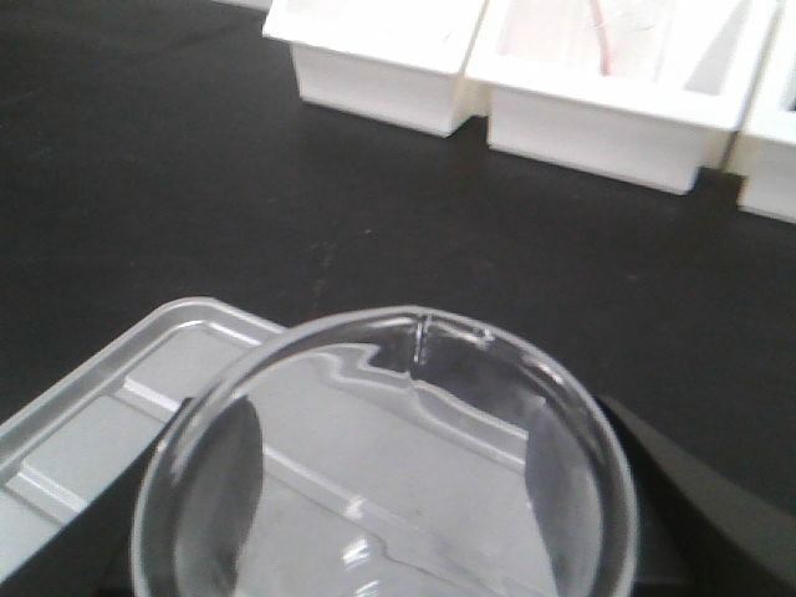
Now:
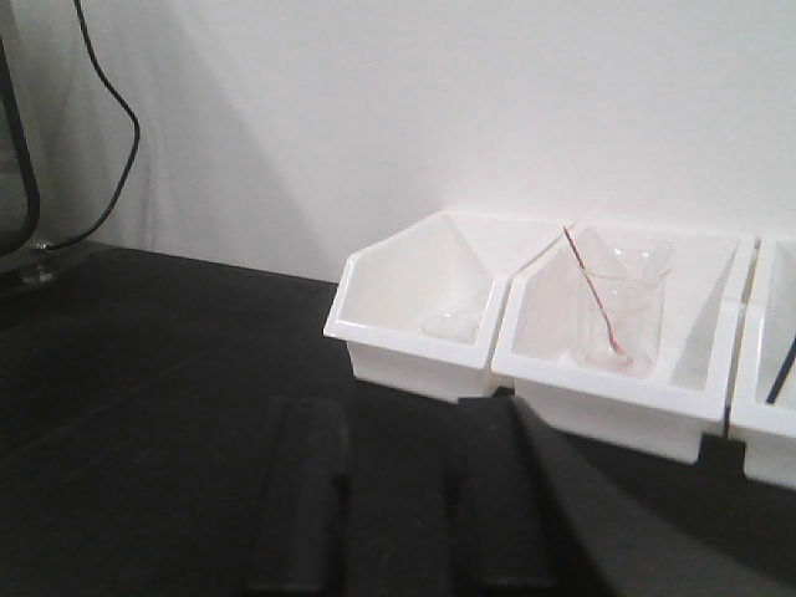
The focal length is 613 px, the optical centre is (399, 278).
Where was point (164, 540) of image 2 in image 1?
[59, 233]
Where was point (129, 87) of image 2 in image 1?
out of view
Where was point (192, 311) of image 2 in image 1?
[105, 26]
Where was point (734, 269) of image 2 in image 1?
out of view
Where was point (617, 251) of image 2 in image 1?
out of view
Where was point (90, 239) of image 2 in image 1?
out of view
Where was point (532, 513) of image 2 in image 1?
on the gripper
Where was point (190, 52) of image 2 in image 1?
out of view
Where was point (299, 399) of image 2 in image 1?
[232, 115]
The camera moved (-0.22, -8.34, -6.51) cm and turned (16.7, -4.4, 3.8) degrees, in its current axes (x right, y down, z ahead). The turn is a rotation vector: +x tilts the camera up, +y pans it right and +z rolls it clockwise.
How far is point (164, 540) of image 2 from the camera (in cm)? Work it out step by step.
Match in image 1: (59, 233)
Lens distortion: small
Without the rotation = (59, 233) rotated by (-16.7, 4.4, -3.8) degrees = (114, 433)
Disparity in y = 433 - 540 = -107 px
Pixels from centre = 433 - 278 = 155 px
Depth = (focal length × move down - pixels from centre × move ahead) / disparity = (613 × (-8.34) - 155 × (-6.51)) / (-107) = (-5112.42 - (-1009.05)) / (-107) = -4103.37 / (-107) = 38.3 cm
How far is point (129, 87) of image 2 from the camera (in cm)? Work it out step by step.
Match in image 1: out of view, so can't triangulate
Depth by eye ≈ 91.1 cm
